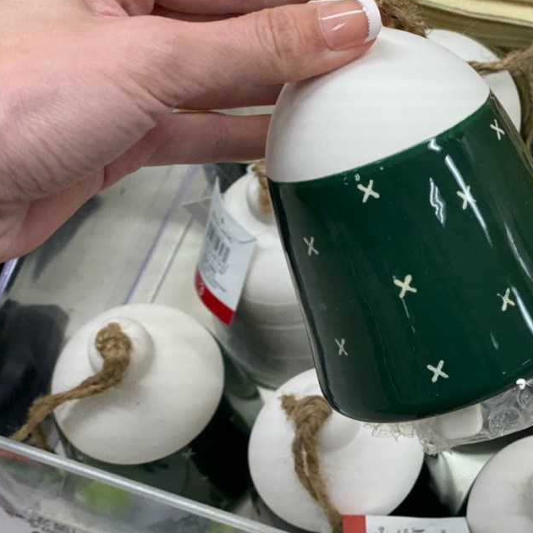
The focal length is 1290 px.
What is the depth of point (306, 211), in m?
0.31
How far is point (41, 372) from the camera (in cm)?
47.2
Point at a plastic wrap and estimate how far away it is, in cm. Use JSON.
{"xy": [504, 403], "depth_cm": 33.0}
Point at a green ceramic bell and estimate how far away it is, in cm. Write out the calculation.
Location: (419, 235)
Edges: (367, 2), (485, 398)
Apparent size = √((485 − 367)² + (398 − 2)²) = 413 px
Actual size ≈ 9.9 cm
Distance from the camera = focal length × actual size ÷ apparent size = 1290 × 9.9 ÷ 413 = 30.9 cm
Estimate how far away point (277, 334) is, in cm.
46.0
